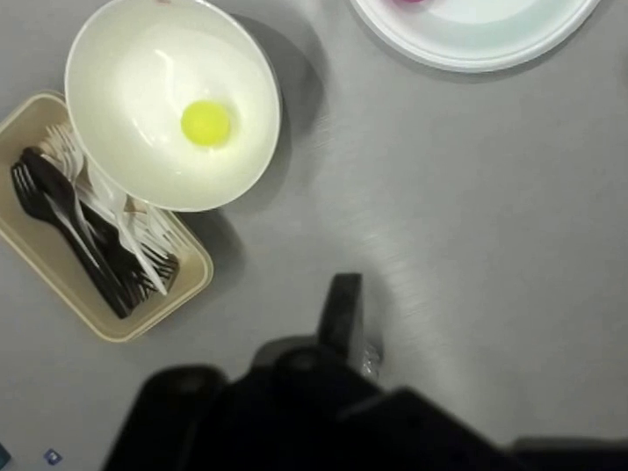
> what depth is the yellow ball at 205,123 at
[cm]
The yellow ball at 205,123 sits about 54.9 cm away.
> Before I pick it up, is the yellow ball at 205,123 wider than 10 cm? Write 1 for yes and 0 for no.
0
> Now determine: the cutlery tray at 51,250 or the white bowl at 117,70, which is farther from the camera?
the cutlery tray
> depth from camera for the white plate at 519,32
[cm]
The white plate at 519,32 sits about 51.8 cm away.
